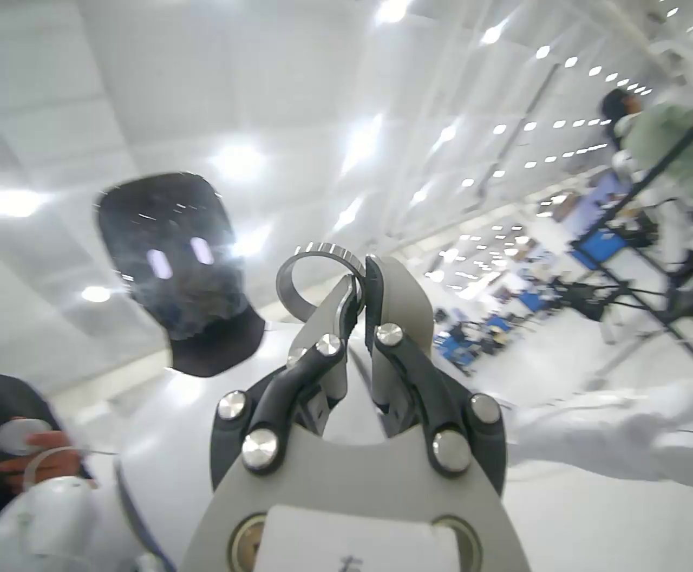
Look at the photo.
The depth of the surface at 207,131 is 10.4 ft.
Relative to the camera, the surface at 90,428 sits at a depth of 11.6 ft.
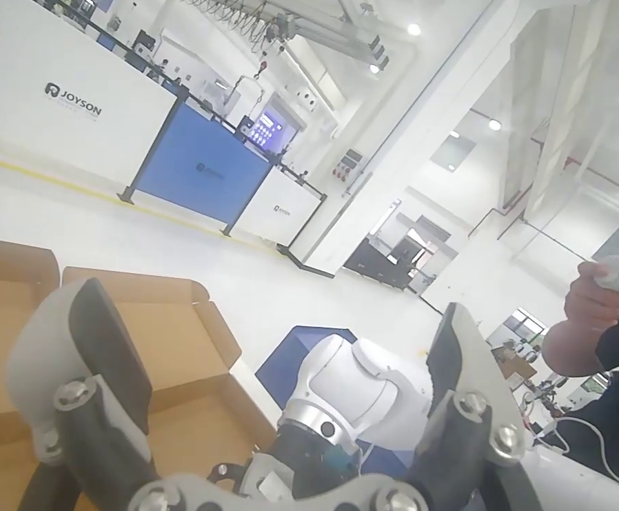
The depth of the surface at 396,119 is 15.2 ft.
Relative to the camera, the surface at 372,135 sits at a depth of 15.6 ft.
